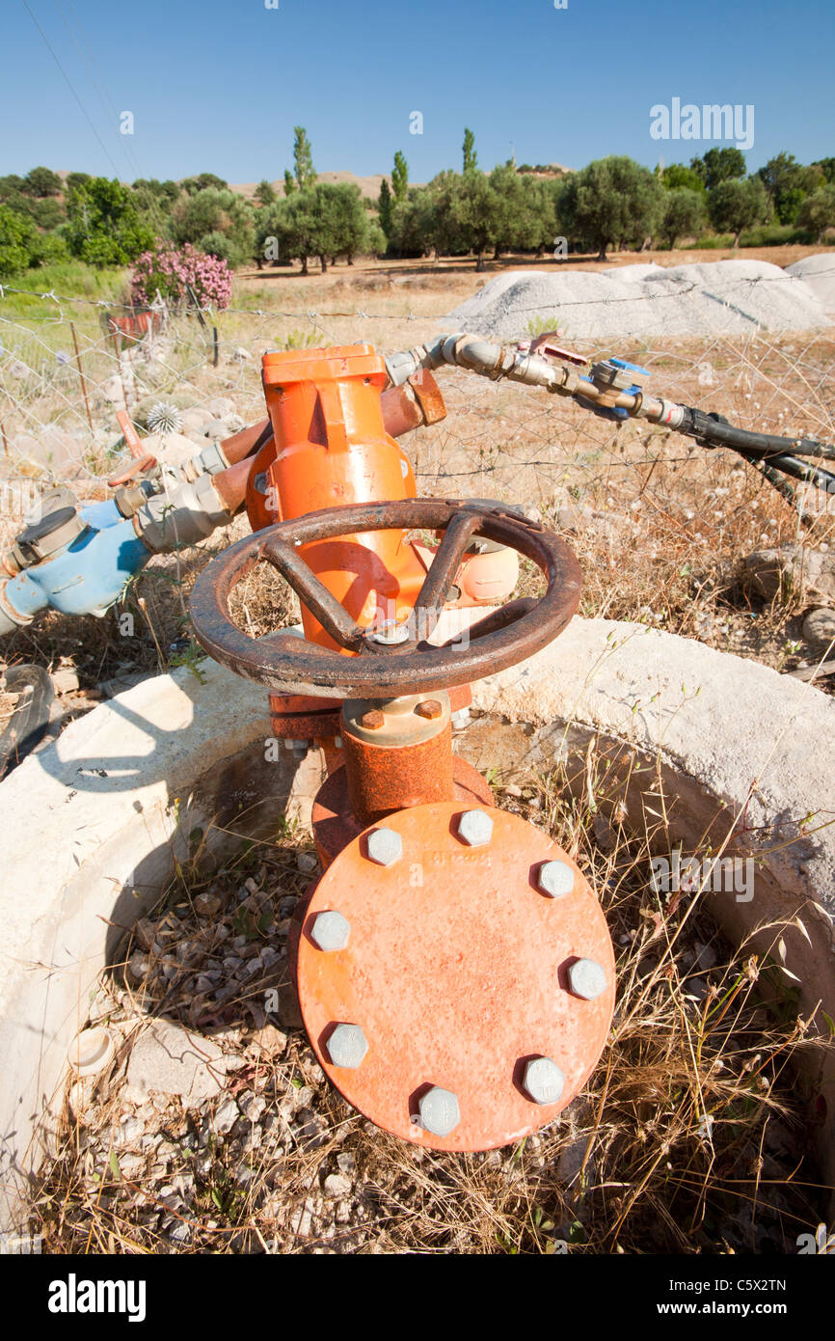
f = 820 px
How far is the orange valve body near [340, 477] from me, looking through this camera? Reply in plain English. It's about 0.730 m away.
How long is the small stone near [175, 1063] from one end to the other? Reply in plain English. About 0.090 m, I think.
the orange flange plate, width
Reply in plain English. Roughly 0.229 m.
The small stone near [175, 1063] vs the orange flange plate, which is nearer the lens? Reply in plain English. The orange flange plate is nearer the lens.
